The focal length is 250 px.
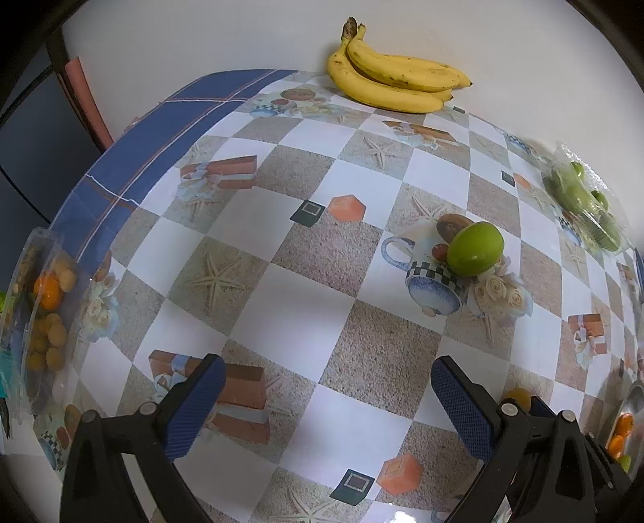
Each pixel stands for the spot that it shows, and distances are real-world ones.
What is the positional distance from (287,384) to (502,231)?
0.749 ft

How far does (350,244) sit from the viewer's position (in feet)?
0.599

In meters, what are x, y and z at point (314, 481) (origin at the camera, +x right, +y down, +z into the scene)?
(-0.007, 0.124, 0.118)

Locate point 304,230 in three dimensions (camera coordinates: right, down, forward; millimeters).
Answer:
(-17, -41, 187)

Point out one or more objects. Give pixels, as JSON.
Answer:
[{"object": "clear plastic box", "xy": [44, 322]}]

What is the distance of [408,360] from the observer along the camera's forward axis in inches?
5.90

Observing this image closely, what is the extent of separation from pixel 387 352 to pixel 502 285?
0.386 ft

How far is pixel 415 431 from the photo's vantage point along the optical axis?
131 mm

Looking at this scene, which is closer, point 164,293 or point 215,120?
point 164,293

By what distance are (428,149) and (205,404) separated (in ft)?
0.968

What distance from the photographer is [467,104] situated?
281 mm

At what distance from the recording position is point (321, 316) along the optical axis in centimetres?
16.2

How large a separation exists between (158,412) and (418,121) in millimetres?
370

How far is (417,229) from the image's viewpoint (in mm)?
188

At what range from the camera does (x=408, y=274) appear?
17.3 cm

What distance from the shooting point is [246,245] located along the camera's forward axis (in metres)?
0.183

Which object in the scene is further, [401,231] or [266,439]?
[401,231]

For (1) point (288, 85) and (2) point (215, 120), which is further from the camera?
(1) point (288, 85)
